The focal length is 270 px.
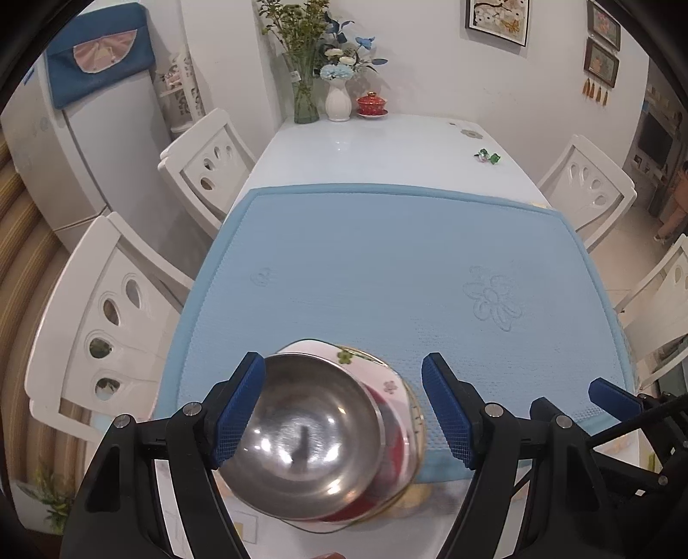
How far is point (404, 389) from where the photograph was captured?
227 millimetres

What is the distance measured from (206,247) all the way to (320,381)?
1.375 meters

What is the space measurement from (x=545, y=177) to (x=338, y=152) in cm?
79.7

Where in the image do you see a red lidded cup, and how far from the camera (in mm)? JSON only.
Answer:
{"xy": [372, 103], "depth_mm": 739}

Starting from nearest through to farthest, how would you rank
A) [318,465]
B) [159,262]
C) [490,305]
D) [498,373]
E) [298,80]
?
[318,465] → [498,373] → [490,305] → [159,262] → [298,80]

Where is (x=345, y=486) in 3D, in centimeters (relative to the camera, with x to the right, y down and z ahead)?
(0.3, 12.7, 13.3)

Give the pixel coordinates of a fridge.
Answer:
(78, 142)

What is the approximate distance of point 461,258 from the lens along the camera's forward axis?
37.9 cm

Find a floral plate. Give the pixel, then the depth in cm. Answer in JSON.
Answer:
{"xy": [387, 379], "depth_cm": 23.6}

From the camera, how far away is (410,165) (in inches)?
22.54

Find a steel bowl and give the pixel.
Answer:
(301, 434)

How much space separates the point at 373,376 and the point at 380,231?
0.252m

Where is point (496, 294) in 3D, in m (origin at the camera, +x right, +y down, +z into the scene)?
(0.226, 0.012, 0.337)

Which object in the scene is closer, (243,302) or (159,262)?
(243,302)

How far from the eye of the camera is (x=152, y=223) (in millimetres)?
867

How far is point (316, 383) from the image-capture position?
0.573 ft

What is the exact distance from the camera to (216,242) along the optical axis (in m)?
0.428

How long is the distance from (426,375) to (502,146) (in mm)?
1204

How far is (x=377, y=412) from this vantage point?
15.1 cm

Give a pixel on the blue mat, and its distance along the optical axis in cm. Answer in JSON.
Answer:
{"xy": [387, 267], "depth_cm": 37.7}

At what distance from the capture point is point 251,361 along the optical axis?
102 millimetres

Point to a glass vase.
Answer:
(305, 90)

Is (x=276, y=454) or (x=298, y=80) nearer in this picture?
(x=276, y=454)
